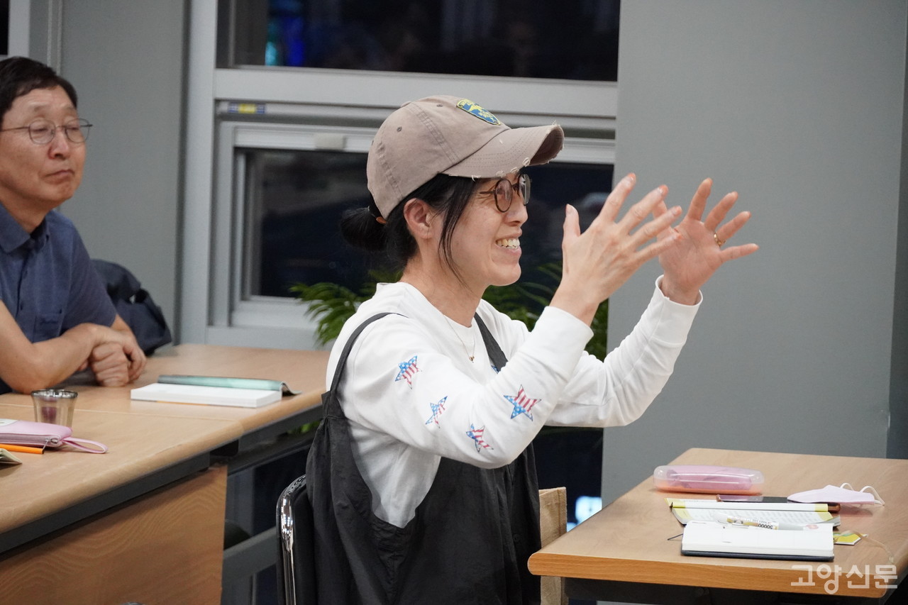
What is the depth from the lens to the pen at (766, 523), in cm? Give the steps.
Opposite edges: (714, 517), (805, 528)
True span across the view: about 12.3 cm
Span in pixels = sqrt((805 - 714)^2 + (528 - 517)^2) = 92 px
Focal length: about 3920 px
Depth = focal length * true span / span in pixels = 3920 * 12.3 / 92 = 524.1 cm
